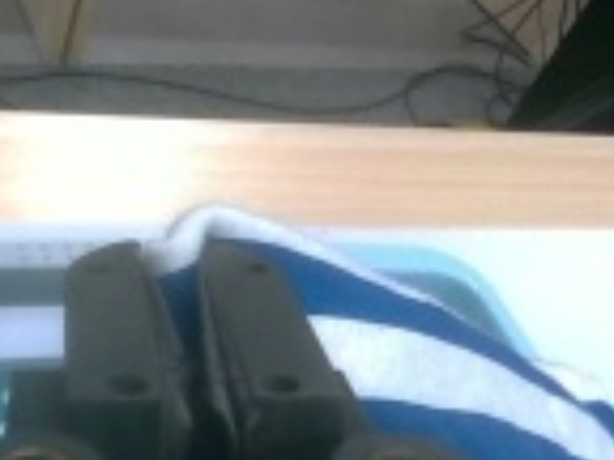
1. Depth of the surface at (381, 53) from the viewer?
roughly 198.9 cm
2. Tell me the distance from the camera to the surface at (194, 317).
roughly 10.1 cm
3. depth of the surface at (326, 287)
roughly 15.1 cm
